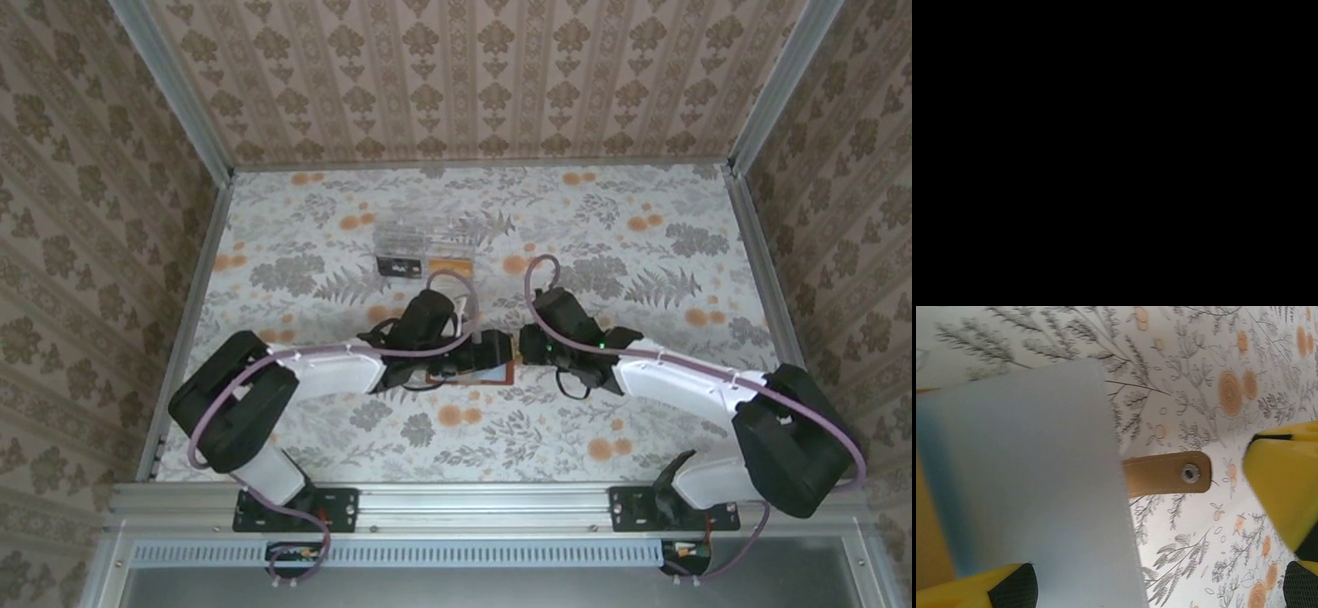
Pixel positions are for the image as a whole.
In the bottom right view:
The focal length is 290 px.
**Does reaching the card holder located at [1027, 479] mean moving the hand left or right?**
left

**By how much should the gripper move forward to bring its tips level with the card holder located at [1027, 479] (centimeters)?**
2.1

